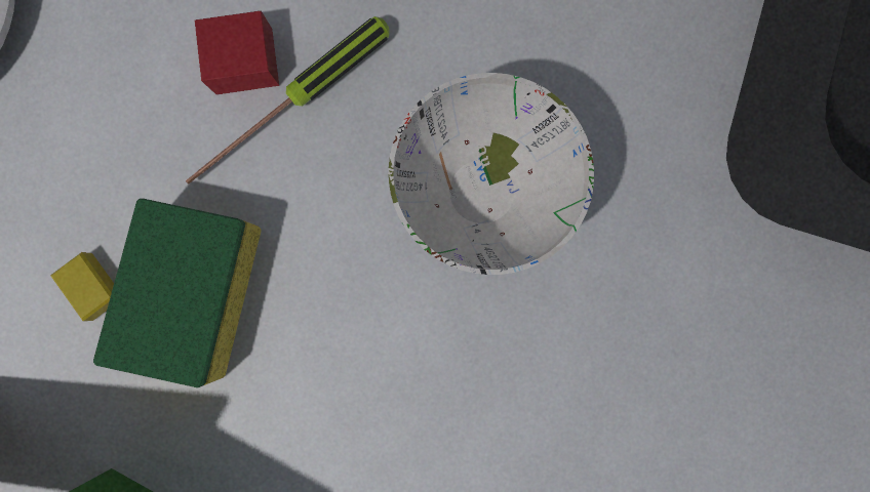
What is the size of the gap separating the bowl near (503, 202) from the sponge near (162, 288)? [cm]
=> 9.0 cm
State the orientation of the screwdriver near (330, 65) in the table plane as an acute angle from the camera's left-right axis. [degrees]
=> 40 deg
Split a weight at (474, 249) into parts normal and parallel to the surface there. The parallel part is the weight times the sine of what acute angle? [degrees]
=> 56 deg
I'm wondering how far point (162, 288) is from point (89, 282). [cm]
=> 6.0 cm
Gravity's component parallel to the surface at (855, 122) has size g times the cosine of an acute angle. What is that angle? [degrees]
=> 90 deg
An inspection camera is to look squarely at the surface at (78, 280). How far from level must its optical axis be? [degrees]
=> 90 deg
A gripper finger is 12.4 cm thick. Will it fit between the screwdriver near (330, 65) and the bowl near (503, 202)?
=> no
